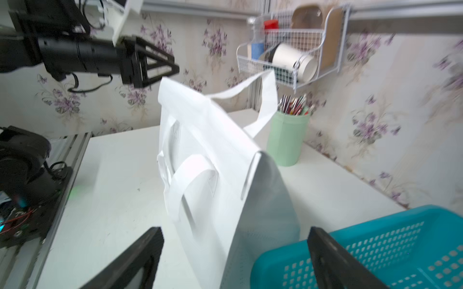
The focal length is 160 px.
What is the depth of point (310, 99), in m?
0.612
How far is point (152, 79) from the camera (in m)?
0.309
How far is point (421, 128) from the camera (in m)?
0.382
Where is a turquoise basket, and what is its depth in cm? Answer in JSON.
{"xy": [407, 246], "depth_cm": 27.5}
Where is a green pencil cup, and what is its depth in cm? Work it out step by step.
Pixel: (288, 128)
Edge pixels: (270, 130), (303, 139)
Span in the image = sqrt((303 - 270)**2 + (139 - 130)**2) = 34 px
True span ~ 9.5 cm
Depth = focal length * true span / span in the image = 160 * 9.5 / 34 = 44.7 cm
